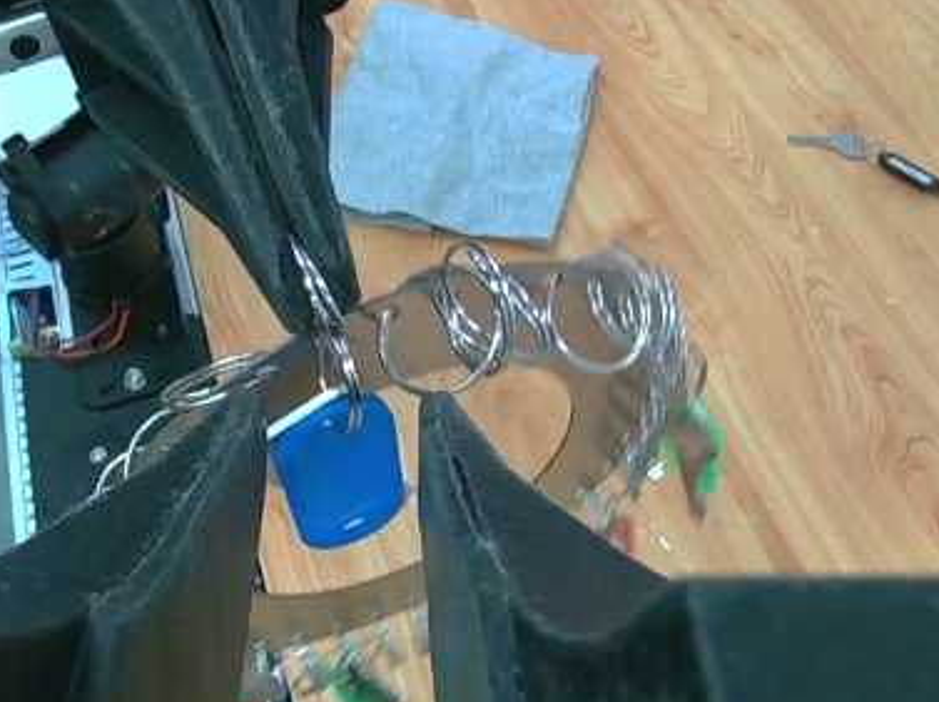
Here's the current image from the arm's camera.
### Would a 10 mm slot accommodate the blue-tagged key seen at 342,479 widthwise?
No.

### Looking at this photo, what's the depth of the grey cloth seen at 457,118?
That's 674 mm.

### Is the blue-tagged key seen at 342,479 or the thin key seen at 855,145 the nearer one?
The blue-tagged key is closer.

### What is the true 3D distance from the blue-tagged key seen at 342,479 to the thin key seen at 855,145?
Looks like 615 mm.

